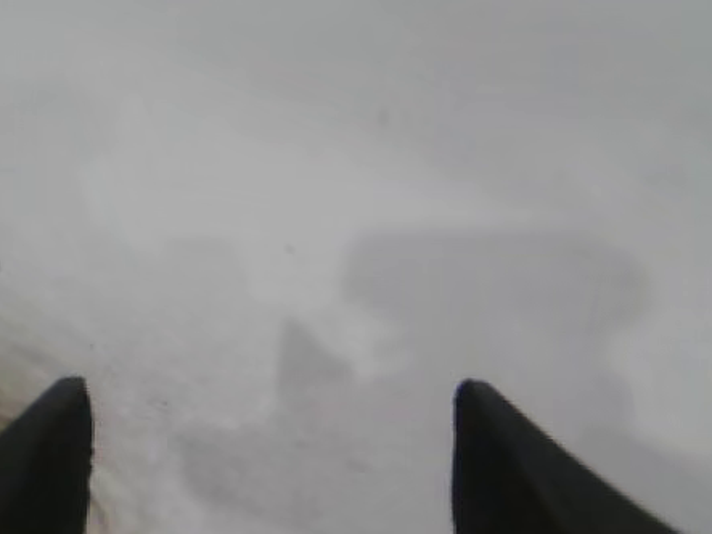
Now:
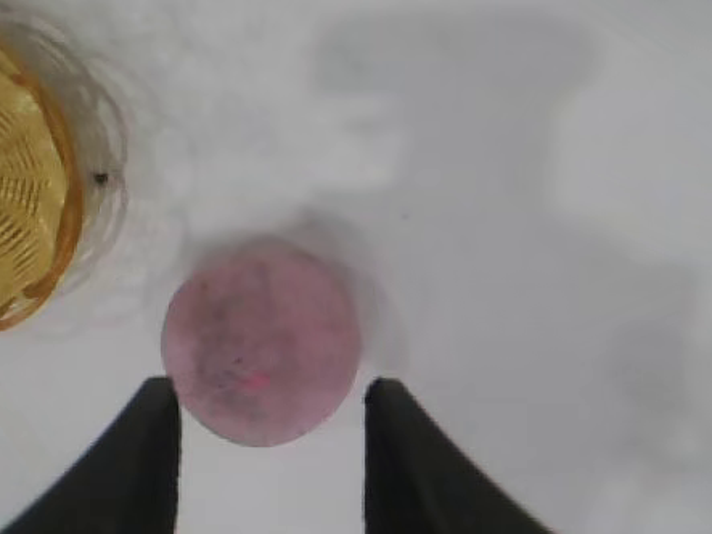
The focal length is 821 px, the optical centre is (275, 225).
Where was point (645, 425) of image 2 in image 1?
out of view
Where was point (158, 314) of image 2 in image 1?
out of view
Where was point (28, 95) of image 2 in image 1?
hidden
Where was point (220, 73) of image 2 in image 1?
[211, 472]
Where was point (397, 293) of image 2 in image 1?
out of view
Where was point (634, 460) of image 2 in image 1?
out of view
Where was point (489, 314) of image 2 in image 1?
out of view
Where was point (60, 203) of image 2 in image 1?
out of view
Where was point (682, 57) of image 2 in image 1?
out of view
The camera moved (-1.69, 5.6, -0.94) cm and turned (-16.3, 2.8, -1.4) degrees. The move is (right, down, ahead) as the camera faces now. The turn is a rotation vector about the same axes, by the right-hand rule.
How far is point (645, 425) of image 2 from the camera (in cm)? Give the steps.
In image 1: out of view, so can't triangulate
Depth by eye ≈ 27.8 cm
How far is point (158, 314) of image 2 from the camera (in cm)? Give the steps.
In image 1: out of view, so can't triangulate
Depth by eye ≈ 31.0 cm
